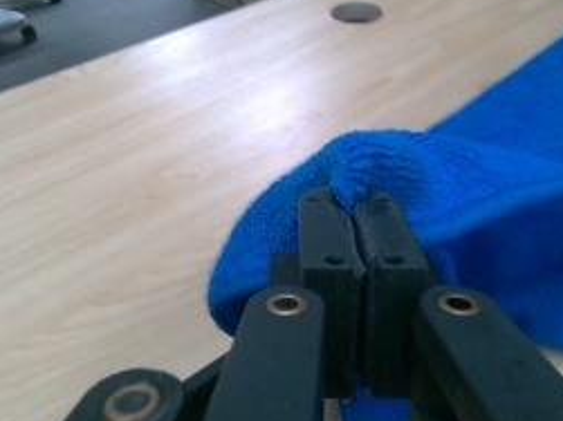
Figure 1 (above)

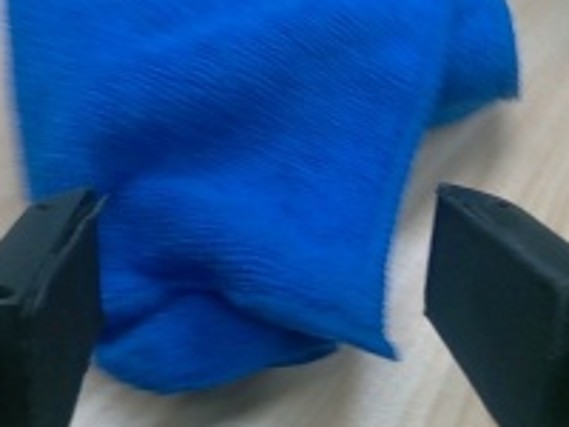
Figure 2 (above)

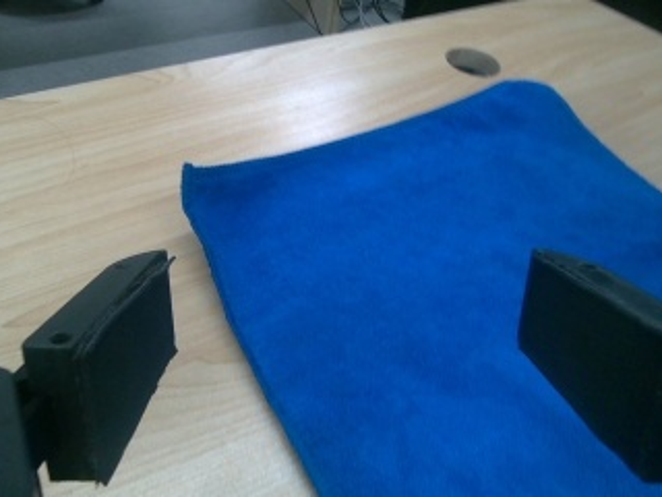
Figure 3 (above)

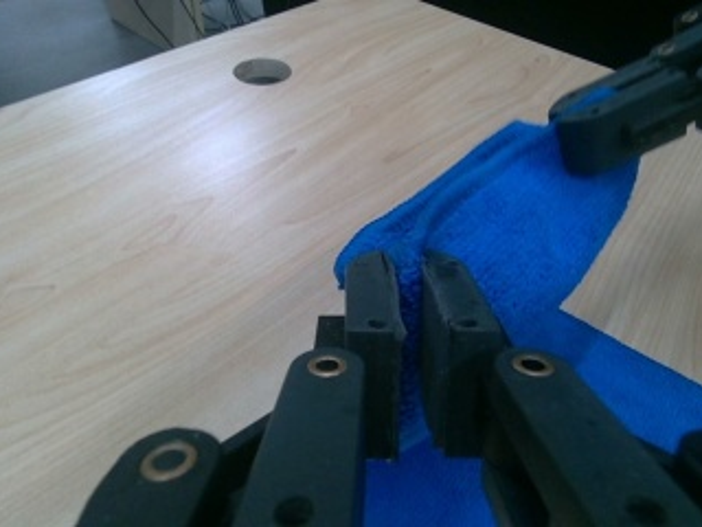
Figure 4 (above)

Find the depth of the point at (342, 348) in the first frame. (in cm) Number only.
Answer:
7.8
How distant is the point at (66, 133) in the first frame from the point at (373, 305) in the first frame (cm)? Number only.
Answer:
31.3
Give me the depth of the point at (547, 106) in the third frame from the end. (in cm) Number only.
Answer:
20.9
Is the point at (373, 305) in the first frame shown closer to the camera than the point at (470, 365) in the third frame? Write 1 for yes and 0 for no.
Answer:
1
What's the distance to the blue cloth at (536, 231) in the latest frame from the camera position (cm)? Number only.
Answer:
13.6
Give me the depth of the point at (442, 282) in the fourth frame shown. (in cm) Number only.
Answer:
9.3
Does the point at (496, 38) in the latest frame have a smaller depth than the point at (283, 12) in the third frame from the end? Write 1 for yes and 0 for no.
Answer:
0
